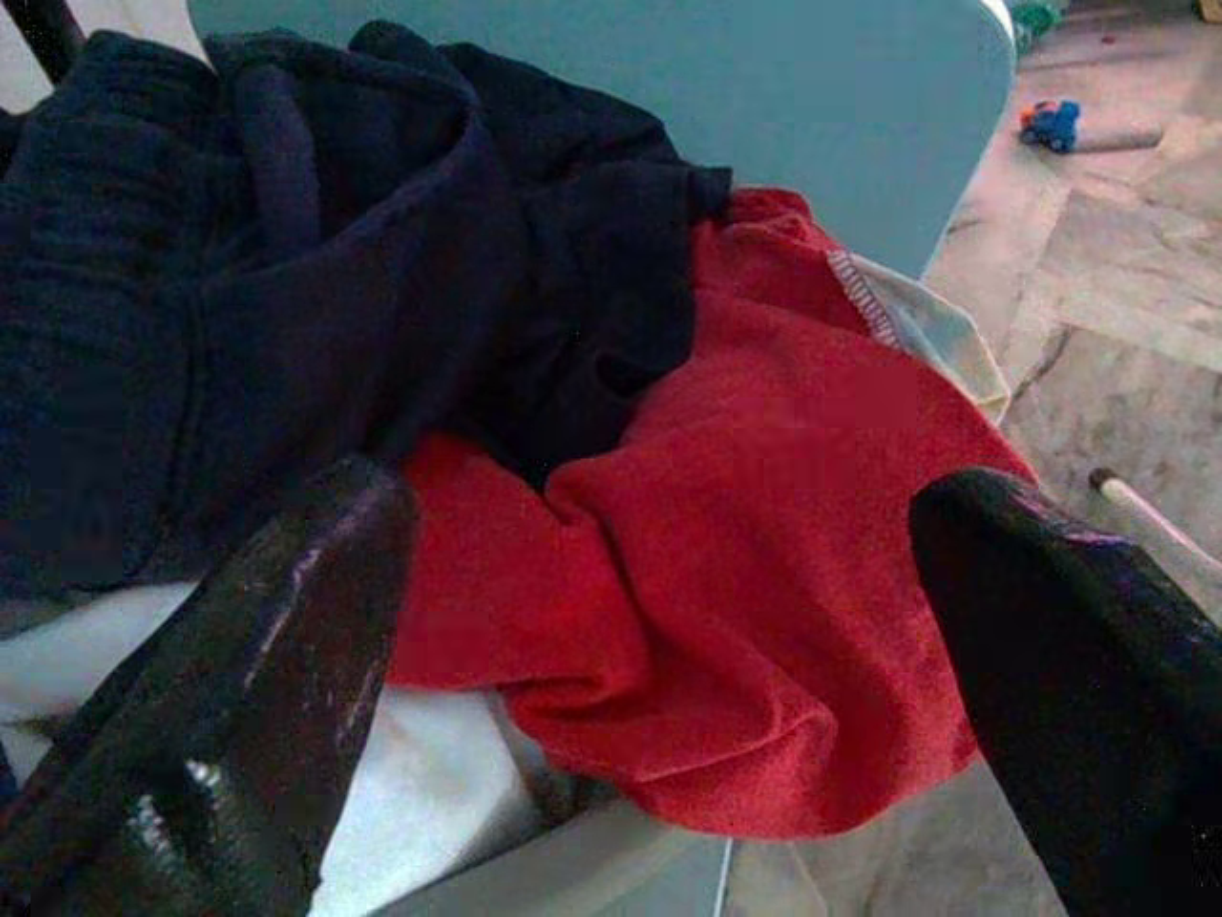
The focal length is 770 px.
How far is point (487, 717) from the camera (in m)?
0.153
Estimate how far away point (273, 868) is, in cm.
6.5
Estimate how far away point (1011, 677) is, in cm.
8.0
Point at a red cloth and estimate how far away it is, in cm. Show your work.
Location: (701, 621)
Opposite edges: (536, 739), (952, 387)
Apparent span = √((952 − 536)² + (739 − 387)²) = 545 px
Actual span ≈ 11.5 cm
Depth = focal length × actual span / apparent span = 770 × 11.5 / 545 = 16.2 cm
